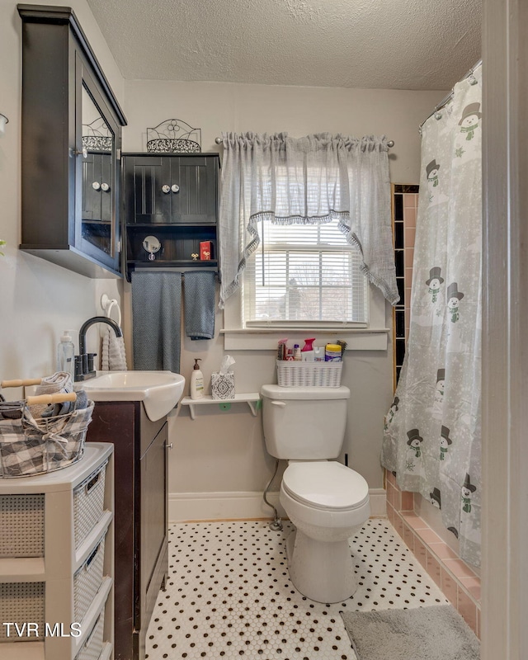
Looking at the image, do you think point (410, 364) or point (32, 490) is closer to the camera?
point (32, 490)

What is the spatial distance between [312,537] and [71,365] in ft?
3.80

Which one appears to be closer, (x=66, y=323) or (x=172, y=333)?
(x=66, y=323)

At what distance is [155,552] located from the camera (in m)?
1.18

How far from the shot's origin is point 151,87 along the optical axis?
1.85 m

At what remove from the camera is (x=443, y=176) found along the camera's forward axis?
5.00 feet

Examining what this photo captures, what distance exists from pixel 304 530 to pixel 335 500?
19 cm

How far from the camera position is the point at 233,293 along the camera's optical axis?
6.12ft

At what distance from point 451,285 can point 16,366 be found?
1664 mm

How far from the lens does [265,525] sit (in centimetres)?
183

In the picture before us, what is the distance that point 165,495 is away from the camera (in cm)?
137

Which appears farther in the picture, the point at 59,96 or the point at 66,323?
the point at 66,323

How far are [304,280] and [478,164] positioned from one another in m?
0.97

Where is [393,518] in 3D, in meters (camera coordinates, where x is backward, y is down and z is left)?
(-1.83, 1.10, -0.76)

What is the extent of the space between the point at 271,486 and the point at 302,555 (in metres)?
0.55

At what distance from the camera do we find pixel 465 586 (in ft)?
4.05

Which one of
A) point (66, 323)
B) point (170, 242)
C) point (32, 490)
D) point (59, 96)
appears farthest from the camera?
point (170, 242)

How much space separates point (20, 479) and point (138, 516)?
434 millimetres

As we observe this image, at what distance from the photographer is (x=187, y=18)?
1.48 metres

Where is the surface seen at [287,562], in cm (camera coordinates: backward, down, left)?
(-152, 112, -11)

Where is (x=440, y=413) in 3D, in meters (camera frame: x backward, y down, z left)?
(-1.48, 0.40, -0.83)

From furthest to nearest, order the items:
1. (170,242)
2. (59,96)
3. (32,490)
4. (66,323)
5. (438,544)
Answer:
1. (170,242)
2. (438,544)
3. (66,323)
4. (59,96)
5. (32,490)

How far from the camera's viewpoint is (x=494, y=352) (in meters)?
0.41
